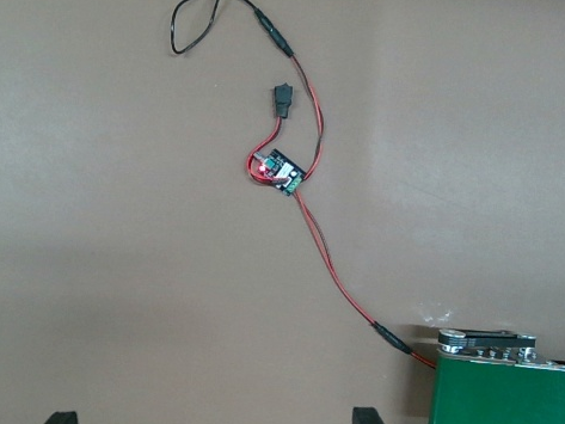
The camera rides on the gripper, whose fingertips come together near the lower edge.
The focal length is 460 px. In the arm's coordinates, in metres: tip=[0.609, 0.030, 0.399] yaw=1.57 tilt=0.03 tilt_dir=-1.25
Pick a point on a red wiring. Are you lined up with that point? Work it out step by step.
Red wiring: pixel (335, 277)
Going straight down, the gripper lands at: (247, 264)
Error right in the image ≈ 0.107 m
Error up in the image ≈ -0.018 m
Image right, in the arm's axes = (cos(yaw), sin(yaw)) = (cos(1.57), sin(1.57)) = (0.001, 1.000)
Image up, in the arm's axes = (-sin(yaw), cos(yaw)) = (-1.000, 0.001)
Move = error right * image right + error up * image up = 0.107 * (0.001, 1.000) + (-0.018) * (-1.000, 0.001) = (0.018, 0.107) m
New position = tip + move = (0.609, 0.030) + (0.018, 0.107) = (0.627, 0.137) m
Length of the move = sqrt(0.018^2 + 0.107^2) = 0.109 m
Lined up (within 0.02 m)? 0.109 >= 0.02, so no
